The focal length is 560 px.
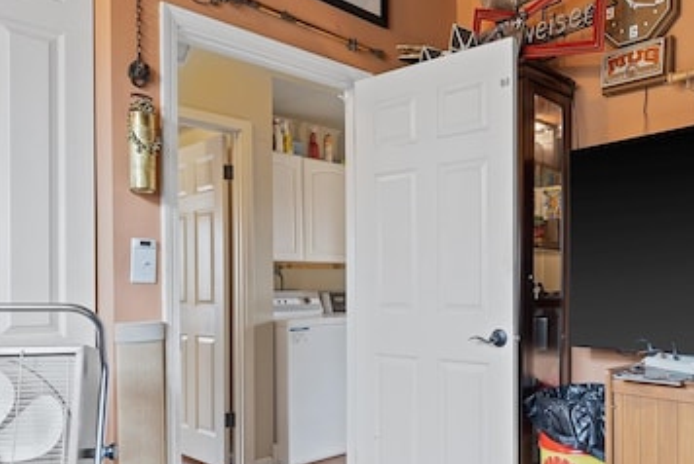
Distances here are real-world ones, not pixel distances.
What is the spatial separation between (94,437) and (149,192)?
894 millimetres

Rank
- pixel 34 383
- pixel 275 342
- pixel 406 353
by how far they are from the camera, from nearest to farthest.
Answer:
pixel 34 383
pixel 406 353
pixel 275 342

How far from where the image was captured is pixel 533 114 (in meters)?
2.41

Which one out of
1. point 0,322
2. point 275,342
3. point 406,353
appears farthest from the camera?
point 275,342

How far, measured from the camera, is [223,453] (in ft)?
12.2

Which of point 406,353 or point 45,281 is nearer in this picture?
point 45,281

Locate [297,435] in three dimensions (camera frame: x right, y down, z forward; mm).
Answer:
(-304, 1325, 3678)

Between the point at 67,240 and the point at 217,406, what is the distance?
6.30 feet

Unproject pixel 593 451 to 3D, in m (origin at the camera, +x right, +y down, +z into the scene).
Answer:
(0.94, 0.84, 1.97)

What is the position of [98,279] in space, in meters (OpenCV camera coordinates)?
(-0.86, 0.18, 2.21)

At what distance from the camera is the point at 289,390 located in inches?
145

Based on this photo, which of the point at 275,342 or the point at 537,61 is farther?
the point at 275,342

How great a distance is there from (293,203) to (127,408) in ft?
7.54

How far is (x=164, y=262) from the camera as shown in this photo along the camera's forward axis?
2265mm

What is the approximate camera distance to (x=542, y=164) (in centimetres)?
245

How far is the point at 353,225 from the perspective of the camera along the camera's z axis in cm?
285

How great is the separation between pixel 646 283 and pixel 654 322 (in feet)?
0.49

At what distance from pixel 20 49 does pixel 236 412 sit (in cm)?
233

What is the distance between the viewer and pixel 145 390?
2.11 meters

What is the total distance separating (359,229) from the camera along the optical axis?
9.25 feet

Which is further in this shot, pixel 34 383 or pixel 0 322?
pixel 0 322

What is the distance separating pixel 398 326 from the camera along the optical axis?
2.57 metres

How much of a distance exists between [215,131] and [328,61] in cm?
125
